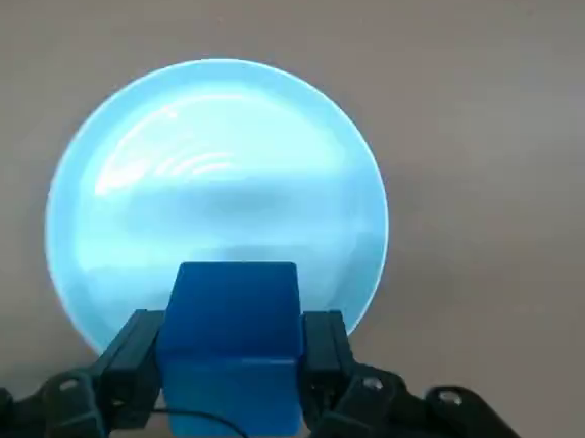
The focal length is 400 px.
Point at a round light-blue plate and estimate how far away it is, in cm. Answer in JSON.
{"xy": [217, 175], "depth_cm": 22.8}
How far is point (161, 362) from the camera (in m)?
0.115
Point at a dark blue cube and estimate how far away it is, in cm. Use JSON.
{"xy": [238, 347], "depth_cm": 11.6}
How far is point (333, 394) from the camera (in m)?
0.108
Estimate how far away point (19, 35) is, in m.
0.212
